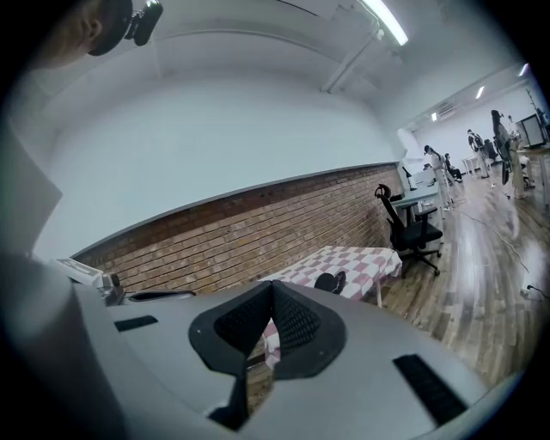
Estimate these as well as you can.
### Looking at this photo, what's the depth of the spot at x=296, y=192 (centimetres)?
115.8 centimetres.

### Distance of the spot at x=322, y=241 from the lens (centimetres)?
116.4 centimetres.

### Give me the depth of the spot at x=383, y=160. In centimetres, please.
169.1 centimetres.

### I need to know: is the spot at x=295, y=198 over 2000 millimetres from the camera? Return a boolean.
False

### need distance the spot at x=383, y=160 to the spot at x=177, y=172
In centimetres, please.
272.5 centimetres.

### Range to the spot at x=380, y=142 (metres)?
1.782 metres.

